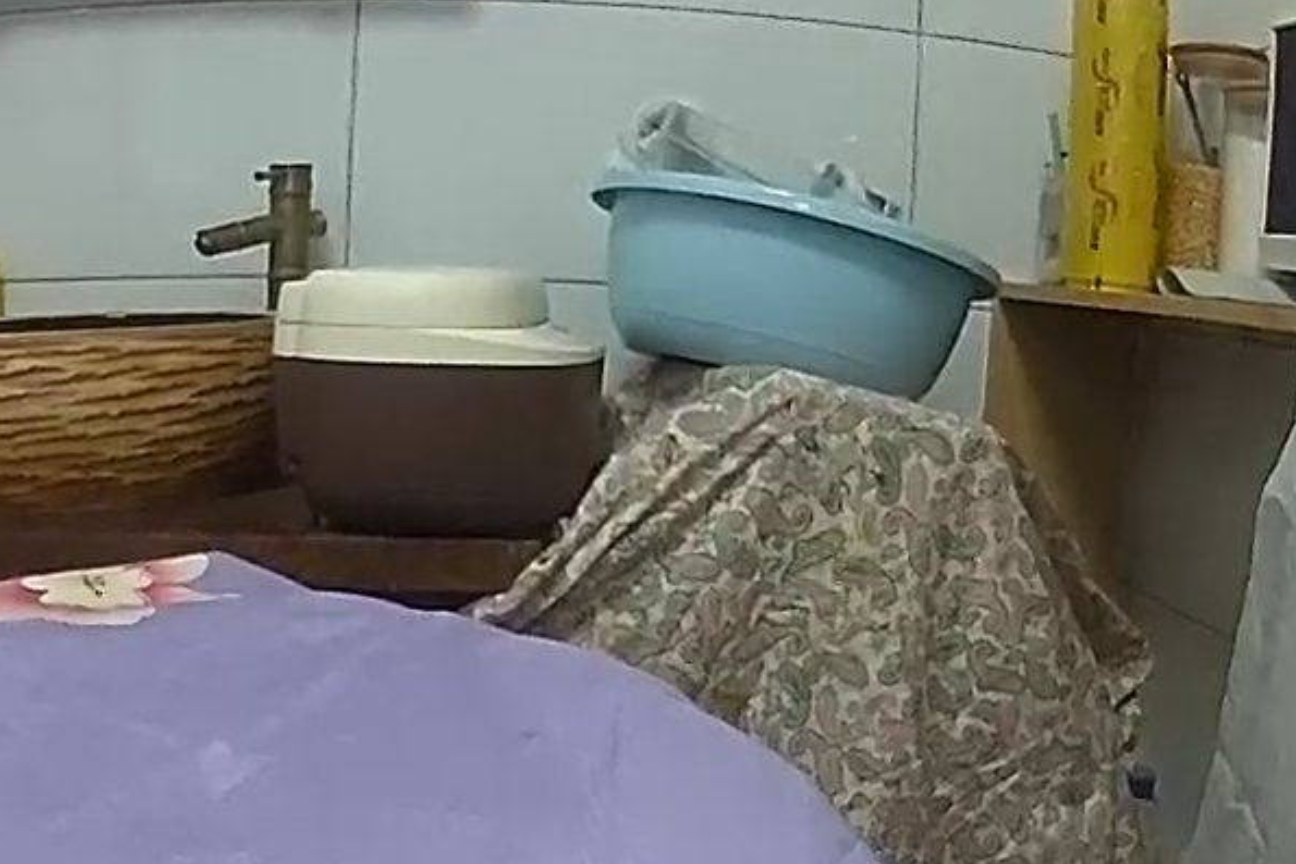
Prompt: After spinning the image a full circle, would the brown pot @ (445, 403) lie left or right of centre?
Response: Left

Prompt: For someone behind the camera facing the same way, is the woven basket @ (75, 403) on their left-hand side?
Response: Yes

